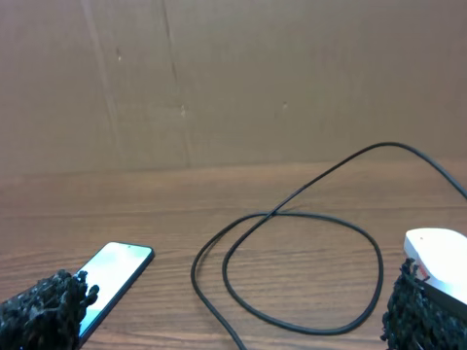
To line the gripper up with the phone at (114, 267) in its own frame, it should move 15.6 cm left and 19.4 cm down.
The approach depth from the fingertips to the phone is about 22.9 cm.
